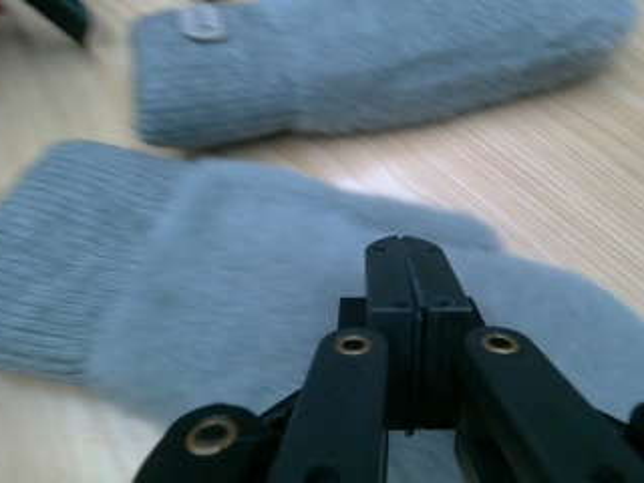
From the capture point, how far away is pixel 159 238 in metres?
0.164

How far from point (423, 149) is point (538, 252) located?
66 millimetres

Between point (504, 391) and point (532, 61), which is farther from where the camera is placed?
point (532, 61)

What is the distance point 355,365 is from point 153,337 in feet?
0.289

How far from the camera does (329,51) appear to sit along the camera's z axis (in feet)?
0.592

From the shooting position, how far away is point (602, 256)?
15.5cm

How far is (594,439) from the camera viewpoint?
47 millimetres

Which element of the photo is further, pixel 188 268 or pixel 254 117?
pixel 254 117

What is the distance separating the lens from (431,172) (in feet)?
0.601

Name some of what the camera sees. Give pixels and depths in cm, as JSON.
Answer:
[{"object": "wooden table", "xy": [642, 159], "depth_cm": 17.6}]

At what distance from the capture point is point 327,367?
2.55 inches

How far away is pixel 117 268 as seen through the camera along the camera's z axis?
0.501 ft

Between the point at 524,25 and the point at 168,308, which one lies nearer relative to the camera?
the point at 168,308

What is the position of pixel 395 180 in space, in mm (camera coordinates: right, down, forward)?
(31, -26, 182)

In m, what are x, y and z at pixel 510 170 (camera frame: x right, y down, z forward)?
(0.081, -0.031, 0.180)

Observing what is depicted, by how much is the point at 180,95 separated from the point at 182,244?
0.183 ft

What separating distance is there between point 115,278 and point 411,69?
0.451 feet

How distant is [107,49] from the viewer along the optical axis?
0.245 meters
